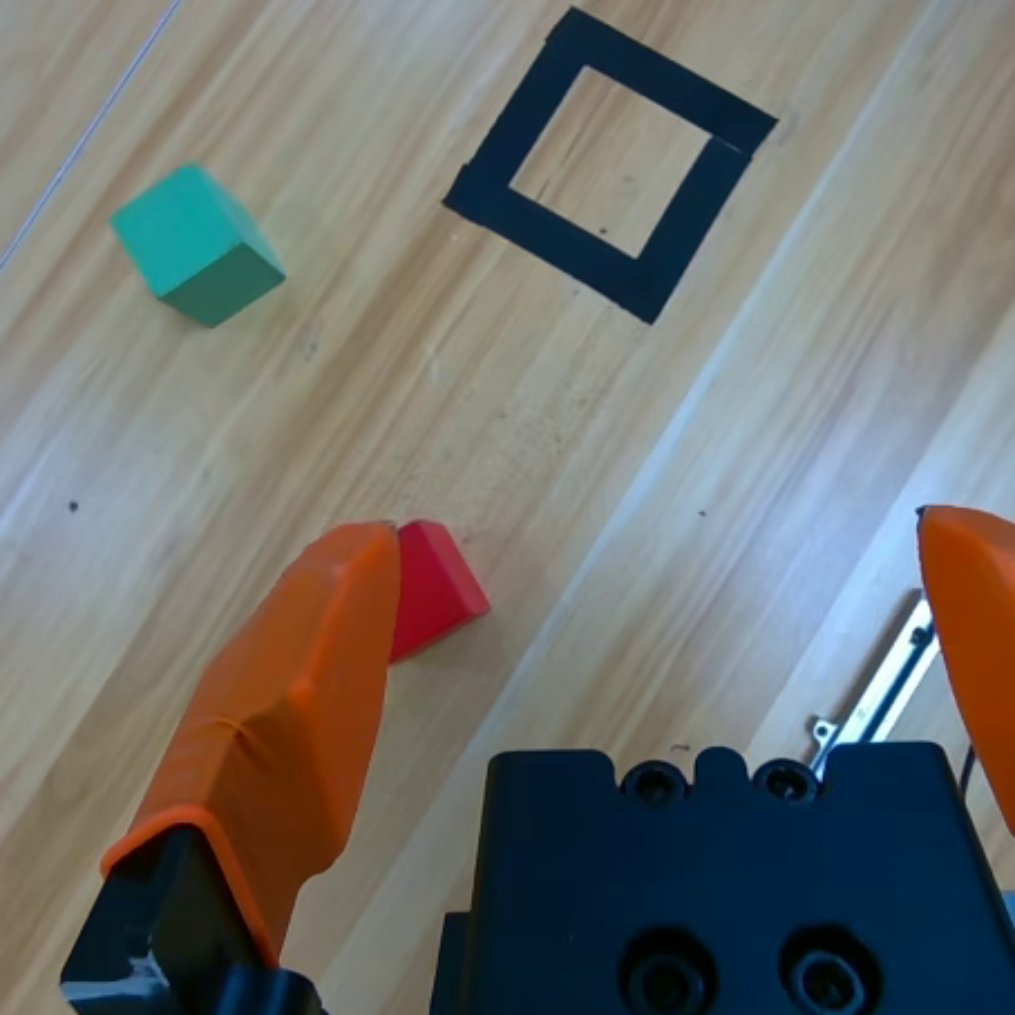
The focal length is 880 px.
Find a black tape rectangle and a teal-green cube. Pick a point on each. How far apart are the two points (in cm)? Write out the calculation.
Black tape rectangle: at (640, 282), depth ≈ 35.9 cm
Teal-green cube: at (202, 255), depth ≈ 32.9 cm
Gap in the image plane ≈ 16.6 cm
Depth gap = 35.9 - 32.9 = 3.0 cm
Straight-line distance = sqrt(gap in the image plane^2 + depth gap^2) = sqrt(16.6^2 + 3.0^2) = 16.9 cm
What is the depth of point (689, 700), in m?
0.341
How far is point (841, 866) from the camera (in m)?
0.069
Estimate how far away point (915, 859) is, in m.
0.069
